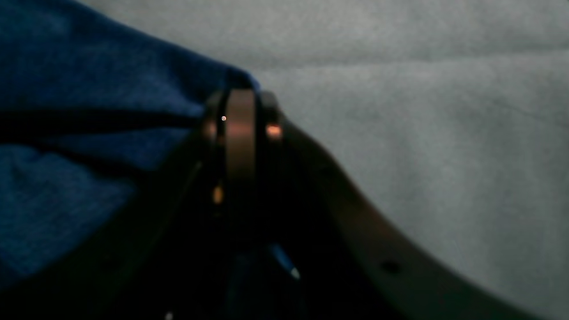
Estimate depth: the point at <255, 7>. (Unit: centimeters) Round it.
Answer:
That's 18 centimeters.
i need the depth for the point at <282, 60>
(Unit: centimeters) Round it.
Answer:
It's about 17 centimeters away.
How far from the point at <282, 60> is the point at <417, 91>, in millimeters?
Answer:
Just about 70 millimeters.
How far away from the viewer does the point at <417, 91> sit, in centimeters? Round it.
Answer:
The point at <417, 91> sits about 18 centimeters away.
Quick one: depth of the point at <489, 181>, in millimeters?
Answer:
Around 176 millimeters.
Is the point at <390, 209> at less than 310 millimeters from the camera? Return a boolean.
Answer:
true
